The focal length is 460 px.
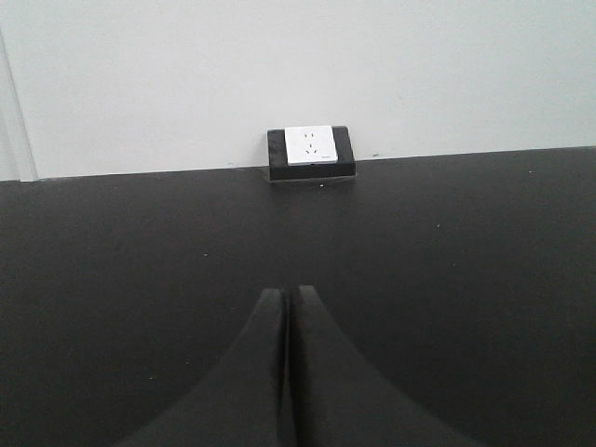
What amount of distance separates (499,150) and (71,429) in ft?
2.73

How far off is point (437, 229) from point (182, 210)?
35.4 cm

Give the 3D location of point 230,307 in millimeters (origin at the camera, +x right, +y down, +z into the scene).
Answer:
(-56, 101, 441)

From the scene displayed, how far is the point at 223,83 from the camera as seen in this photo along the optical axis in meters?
0.80

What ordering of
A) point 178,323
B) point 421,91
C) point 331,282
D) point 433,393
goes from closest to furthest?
point 433,393, point 178,323, point 331,282, point 421,91

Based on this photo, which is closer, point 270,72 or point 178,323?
point 178,323

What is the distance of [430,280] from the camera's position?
47.3cm

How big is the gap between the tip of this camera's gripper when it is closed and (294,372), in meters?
0.02

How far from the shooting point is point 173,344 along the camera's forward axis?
1.296 ft

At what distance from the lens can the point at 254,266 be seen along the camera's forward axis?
1.684 feet

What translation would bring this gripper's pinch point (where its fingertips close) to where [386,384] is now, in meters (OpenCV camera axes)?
(0.015, -0.001, -0.047)

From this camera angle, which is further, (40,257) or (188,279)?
(40,257)

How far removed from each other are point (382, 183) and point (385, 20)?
27.8 centimetres

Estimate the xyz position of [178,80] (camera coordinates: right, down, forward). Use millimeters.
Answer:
(-190, -211, 793)

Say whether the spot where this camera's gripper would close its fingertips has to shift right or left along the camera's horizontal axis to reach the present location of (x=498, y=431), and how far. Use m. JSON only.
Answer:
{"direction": "right", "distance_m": 0.137}

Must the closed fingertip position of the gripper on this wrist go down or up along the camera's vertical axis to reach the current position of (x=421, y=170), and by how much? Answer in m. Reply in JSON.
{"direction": "up", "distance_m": 0.085}

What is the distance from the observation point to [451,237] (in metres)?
0.56

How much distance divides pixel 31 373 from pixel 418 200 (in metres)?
0.52

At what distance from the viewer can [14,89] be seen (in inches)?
30.60

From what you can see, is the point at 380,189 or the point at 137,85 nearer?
the point at 380,189

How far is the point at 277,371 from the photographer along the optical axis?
0.08 metres

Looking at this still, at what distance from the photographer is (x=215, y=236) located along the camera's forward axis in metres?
0.59

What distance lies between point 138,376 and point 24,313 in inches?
6.48

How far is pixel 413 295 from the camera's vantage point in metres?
0.45

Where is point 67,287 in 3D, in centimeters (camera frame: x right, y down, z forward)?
(-23.3, 8.9, 48.7)

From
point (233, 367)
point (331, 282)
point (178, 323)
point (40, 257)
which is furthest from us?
point (40, 257)

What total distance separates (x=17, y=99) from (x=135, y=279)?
486 millimetres
